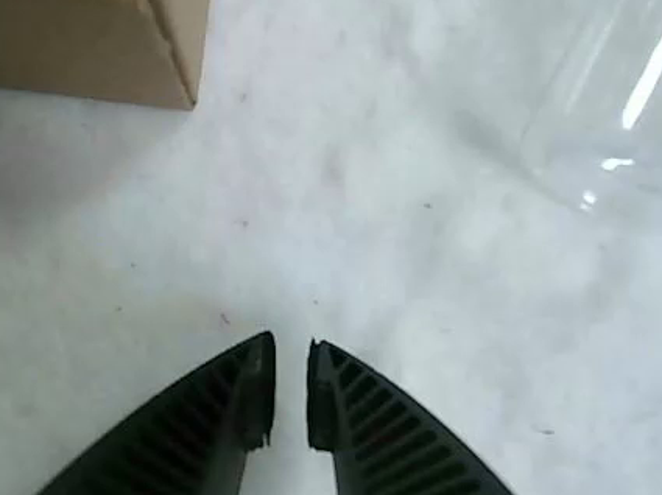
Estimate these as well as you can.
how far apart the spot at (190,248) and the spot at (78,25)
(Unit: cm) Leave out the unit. 5.2
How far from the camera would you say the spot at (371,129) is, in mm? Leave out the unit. 153
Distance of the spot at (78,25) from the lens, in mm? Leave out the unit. 109
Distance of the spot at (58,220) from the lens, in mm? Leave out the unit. 146
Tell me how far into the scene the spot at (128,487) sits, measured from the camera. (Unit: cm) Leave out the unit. 9.2
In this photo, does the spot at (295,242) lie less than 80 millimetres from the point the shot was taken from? Nope
